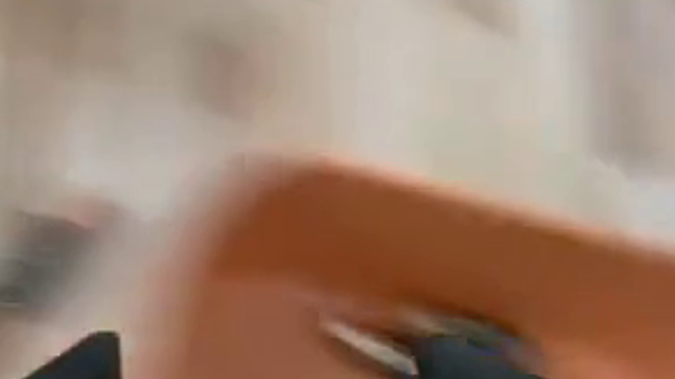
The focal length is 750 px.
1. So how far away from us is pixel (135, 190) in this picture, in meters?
0.256 meters
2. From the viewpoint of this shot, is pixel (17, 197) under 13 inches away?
Yes
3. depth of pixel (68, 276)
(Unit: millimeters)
239 millimeters
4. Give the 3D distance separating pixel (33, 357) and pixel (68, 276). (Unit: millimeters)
29 millimeters
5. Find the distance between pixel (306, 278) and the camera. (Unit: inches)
10.3 inches
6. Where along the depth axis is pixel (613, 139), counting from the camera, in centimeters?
33.0 centimeters
